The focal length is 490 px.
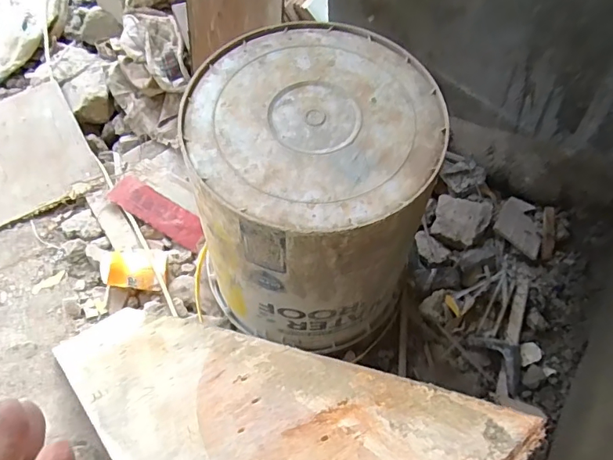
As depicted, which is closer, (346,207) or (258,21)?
(346,207)

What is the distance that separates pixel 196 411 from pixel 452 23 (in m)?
0.689

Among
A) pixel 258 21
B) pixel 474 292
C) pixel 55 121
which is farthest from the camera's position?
pixel 55 121

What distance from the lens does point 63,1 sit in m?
1.116

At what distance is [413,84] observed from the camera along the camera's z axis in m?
0.510

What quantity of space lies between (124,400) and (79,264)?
543mm

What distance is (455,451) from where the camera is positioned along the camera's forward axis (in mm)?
167

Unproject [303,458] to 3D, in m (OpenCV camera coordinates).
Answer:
(-0.001, 0.094, 0.199)

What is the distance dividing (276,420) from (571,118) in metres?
0.727

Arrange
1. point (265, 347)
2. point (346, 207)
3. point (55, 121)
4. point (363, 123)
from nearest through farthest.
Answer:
point (265, 347) < point (346, 207) < point (363, 123) < point (55, 121)

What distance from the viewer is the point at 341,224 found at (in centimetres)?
42.9

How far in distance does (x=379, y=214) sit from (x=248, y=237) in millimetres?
124

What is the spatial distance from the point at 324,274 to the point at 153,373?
193 millimetres

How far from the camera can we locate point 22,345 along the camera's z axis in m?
0.741

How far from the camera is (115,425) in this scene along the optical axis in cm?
32.3

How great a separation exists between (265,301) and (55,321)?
15.63 inches

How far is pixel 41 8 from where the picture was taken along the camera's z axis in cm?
109.9

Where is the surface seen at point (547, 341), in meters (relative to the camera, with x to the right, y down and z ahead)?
(0.393, 0.182, 0.793)

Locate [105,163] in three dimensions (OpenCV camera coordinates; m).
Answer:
(-0.389, -0.128, 0.937)

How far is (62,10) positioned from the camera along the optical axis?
3.651ft

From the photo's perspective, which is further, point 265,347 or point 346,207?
point 346,207

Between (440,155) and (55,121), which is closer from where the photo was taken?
(440,155)

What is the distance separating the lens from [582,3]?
0.631 metres
